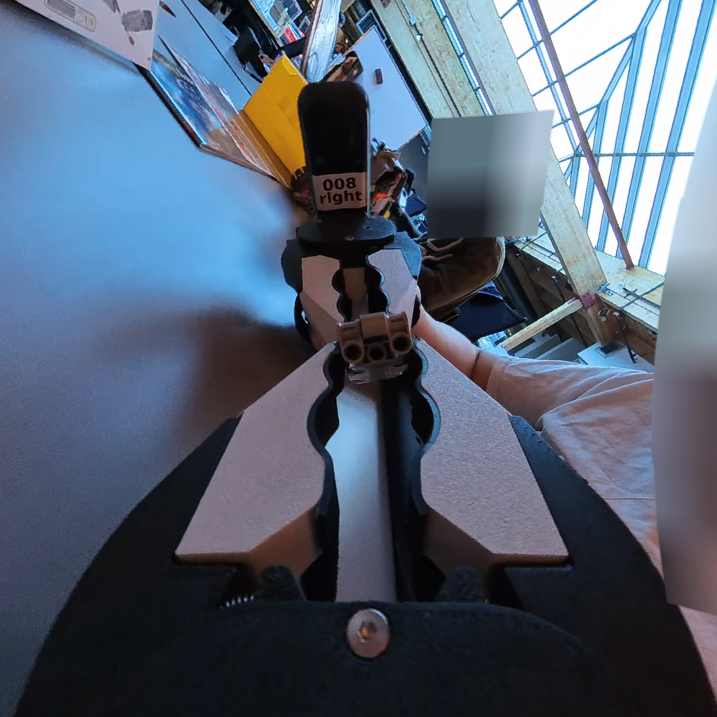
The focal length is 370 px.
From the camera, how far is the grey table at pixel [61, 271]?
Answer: ~154 millimetres.
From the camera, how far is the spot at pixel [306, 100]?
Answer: ~230 millimetres.
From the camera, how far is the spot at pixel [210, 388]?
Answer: ~185 millimetres.
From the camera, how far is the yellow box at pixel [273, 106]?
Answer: ~617 millimetres.
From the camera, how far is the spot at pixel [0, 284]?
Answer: ~131 millimetres.
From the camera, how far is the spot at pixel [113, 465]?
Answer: ~125 millimetres.
